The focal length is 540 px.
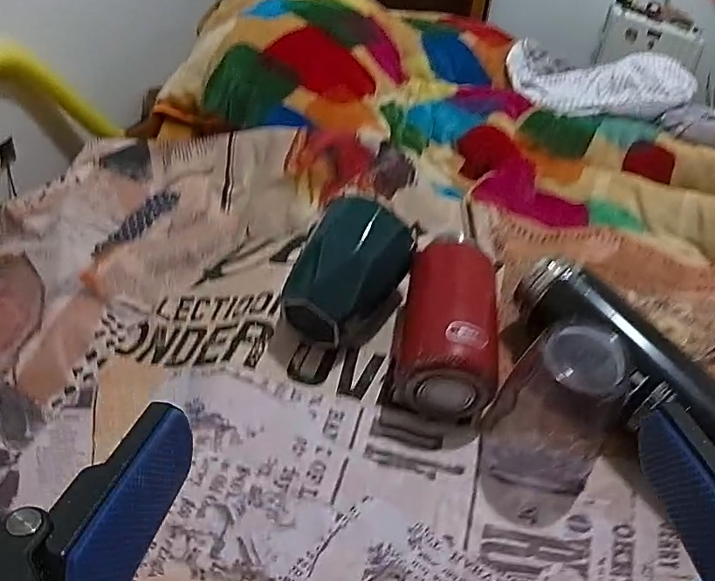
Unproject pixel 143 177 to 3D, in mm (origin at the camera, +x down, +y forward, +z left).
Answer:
(-145, 663, 286)

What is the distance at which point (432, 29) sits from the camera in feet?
3.298

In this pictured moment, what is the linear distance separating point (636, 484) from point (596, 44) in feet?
6.783

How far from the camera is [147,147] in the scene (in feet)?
2.353

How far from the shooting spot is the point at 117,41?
1401 mm

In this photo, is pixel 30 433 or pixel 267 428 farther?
pixel 30 433

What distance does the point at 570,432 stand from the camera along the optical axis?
0.254m

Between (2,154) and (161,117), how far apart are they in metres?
0.636

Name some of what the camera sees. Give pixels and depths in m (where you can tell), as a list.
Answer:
- colourful patchwork blanket [415,87]: 0.905 m
- clear glass [551,406]
- black tumbler [590,305]: 0.303 m
- red tumbler [448,336]: 0.293 m
- newspaper-print cloth [258,532]: 0.262 m
- dark green cup [341,275]: 0.333 m

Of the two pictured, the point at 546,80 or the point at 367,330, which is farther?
the point at 546,80

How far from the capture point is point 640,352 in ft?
0.916

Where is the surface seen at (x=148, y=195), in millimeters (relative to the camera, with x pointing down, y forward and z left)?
(-115, 634, 264)

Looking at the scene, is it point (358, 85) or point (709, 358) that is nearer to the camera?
point (709, 358)

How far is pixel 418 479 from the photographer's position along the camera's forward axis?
289 mm

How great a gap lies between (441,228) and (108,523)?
53.0 cm

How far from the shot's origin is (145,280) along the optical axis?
19.39 inches

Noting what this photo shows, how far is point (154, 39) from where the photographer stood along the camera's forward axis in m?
1.593

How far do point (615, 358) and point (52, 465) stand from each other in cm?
34.4
